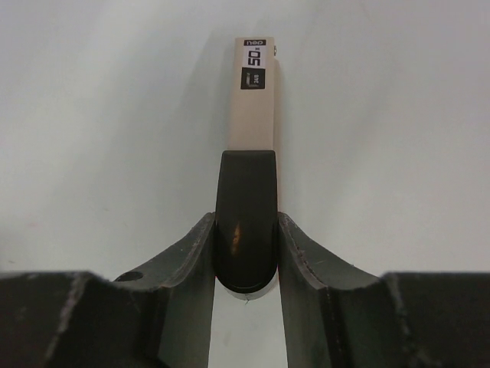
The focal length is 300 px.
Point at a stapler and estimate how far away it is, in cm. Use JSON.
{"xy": [252, 107], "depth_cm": 16.9}
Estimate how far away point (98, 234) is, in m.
0.195
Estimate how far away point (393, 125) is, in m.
0.202
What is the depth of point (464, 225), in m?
0.198
